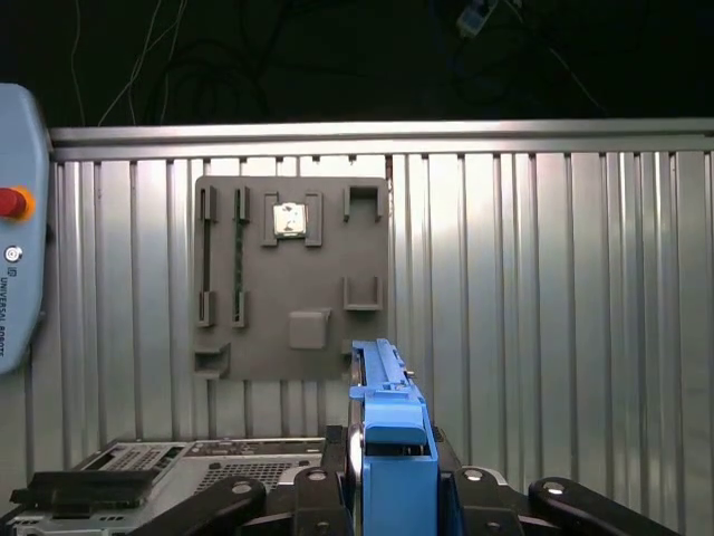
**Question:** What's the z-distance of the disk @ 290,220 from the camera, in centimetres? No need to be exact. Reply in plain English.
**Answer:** From the viewpoint of this photo, the disk @ 290,220 is 46 cm away.

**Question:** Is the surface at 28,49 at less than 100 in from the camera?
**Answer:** Yes

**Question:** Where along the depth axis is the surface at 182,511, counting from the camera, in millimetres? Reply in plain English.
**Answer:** From where the picture was taken, the surface at 182,511 is about 93 mm away.

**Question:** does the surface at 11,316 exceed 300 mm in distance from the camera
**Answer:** Yes

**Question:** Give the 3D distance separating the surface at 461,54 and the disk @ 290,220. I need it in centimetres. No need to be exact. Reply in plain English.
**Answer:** The straight-line distance between the surface at 461,54 and the disk @ 290,220 is 110 cm.

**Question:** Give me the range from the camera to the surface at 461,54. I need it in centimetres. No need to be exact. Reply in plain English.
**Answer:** The z-distance from the camera to the surface at 461,54 is 131 cm.

